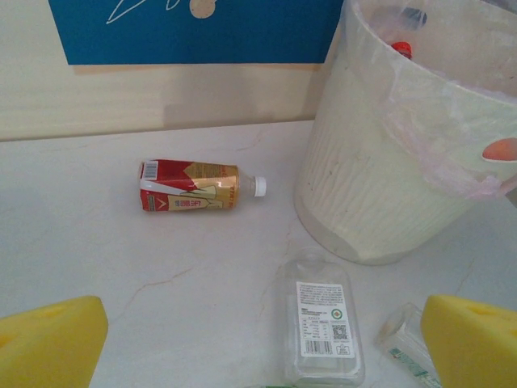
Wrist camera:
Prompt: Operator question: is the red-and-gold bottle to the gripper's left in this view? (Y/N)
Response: Y

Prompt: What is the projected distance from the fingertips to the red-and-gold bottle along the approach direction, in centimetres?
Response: Around 33 cm

